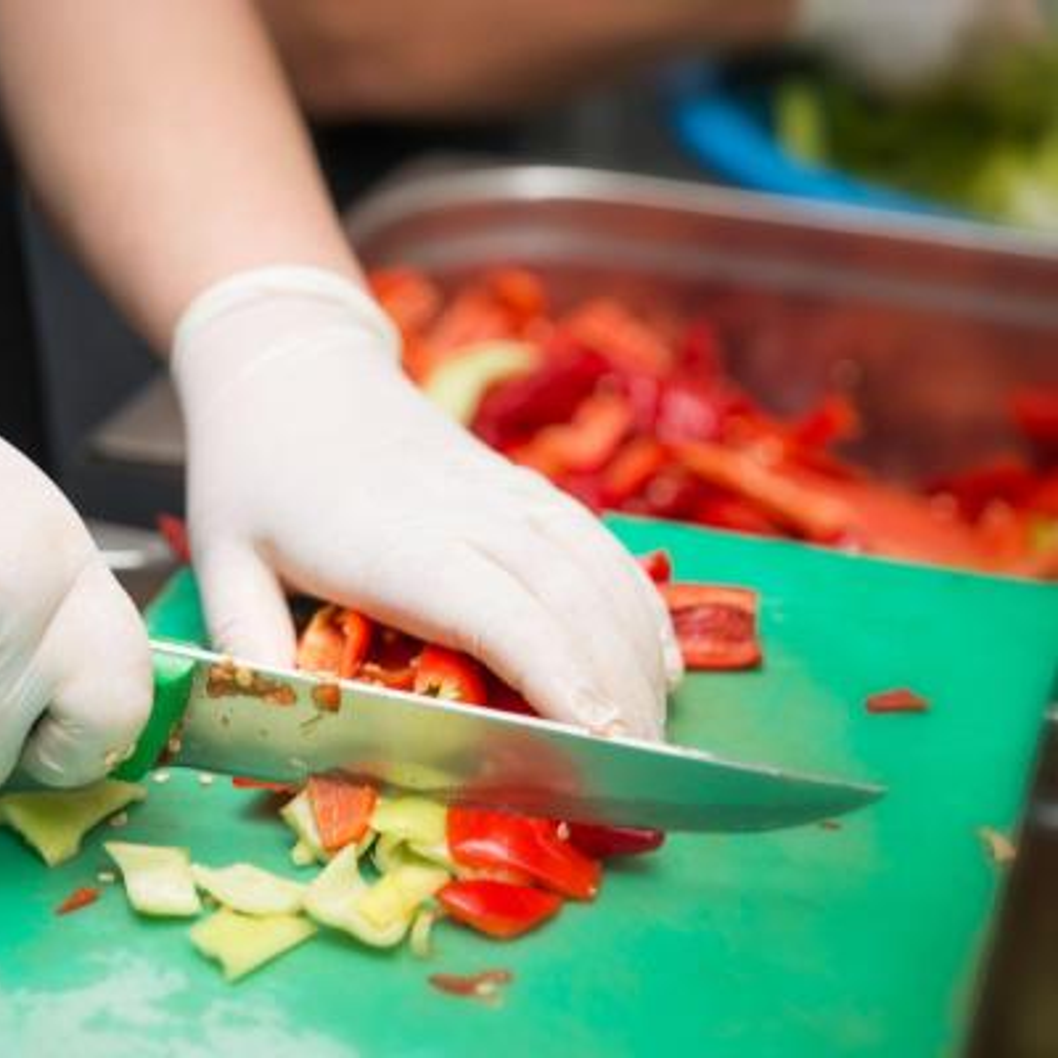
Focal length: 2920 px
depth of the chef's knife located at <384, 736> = 750 mm.
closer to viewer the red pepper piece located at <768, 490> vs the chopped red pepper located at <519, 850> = The chopped red pepper.
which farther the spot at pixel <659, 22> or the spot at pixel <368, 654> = The spot at pixel <659, 22>.
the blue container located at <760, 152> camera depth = 1236 mm.
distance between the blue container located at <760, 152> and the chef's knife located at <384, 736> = 560 mm.
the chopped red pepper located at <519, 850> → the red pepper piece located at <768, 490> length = 265 mm.
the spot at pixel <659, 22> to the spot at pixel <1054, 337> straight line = 255 mm.
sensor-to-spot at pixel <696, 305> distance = 1179 mm.
